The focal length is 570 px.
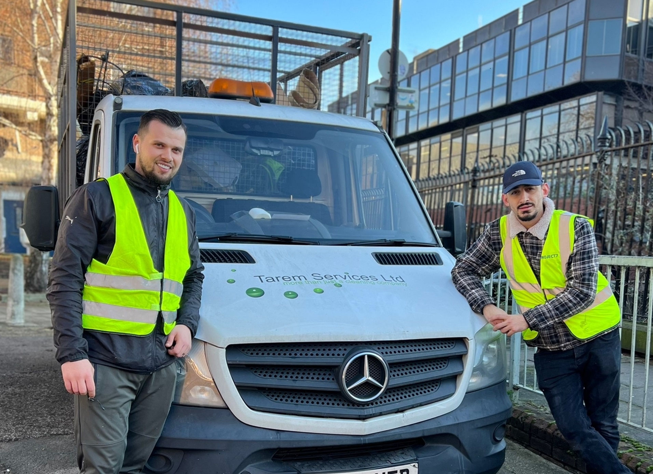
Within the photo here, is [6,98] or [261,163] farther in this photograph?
[6,98]

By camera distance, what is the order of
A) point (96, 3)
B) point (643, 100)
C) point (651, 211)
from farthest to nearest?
point (643, 100) > point (651, 211) > point (96, 3)

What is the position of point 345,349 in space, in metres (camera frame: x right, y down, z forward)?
(0.08, 0.49, 2.50)

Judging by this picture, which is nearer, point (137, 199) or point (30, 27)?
point (137, 199)

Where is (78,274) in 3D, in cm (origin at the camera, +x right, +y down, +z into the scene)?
(-97, 15, 223)

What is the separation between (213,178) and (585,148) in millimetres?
5747

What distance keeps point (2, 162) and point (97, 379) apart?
21.5 m

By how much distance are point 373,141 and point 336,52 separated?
172cm

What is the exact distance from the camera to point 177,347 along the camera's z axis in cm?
236

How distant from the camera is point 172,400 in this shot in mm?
2402

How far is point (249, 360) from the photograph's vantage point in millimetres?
2416

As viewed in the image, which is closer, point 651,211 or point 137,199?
point 137,199

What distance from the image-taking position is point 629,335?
212 inches

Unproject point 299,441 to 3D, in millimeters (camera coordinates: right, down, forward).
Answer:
(-111, 847, 2379)

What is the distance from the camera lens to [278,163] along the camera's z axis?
3.87m

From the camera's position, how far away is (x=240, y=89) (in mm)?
4270

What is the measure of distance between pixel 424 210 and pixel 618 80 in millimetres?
21300

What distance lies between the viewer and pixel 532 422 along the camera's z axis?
4.04 metres

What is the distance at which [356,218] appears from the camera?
3906 mm

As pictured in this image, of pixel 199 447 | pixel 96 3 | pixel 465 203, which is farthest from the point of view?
pixel 465 203

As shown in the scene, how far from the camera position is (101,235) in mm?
2320

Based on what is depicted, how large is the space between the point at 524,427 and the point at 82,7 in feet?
15.8

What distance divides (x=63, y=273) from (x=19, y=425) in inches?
106
